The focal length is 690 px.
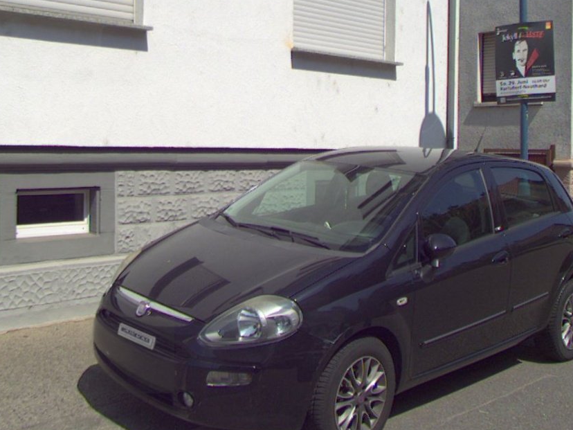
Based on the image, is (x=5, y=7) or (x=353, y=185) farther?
(x=353, y=185)

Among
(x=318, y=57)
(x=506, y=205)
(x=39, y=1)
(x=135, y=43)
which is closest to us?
(x=506, y=205)

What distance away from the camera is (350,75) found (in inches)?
301

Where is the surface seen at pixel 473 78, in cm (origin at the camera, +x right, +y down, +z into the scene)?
(352, -250, 1331)

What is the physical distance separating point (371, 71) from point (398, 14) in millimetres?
846

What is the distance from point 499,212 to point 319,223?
1.41 metres

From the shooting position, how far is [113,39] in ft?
18.1

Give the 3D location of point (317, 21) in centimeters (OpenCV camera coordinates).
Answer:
(33, -203, 740)

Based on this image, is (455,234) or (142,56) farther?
(142,56)

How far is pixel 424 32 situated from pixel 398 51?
0.59 meters

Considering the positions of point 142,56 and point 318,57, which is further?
point 318,57

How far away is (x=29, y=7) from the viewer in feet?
16.8

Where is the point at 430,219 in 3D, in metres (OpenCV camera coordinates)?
(0.81, 0.02, 4.05)

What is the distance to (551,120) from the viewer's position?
12373 millimetres

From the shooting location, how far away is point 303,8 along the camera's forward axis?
285 inches

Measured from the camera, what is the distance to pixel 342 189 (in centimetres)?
562

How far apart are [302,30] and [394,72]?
4.82 ft

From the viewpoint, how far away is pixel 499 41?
7682 millimetres

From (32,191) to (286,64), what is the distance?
288 cm

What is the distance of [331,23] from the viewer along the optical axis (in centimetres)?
756

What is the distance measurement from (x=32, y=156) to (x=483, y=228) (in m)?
3.30

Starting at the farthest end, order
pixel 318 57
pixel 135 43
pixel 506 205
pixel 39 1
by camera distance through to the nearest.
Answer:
pixel 318 57 > pixel 135 43 > pixel 39 1 > pixel 506 205

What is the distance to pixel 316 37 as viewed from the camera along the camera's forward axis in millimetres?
7428
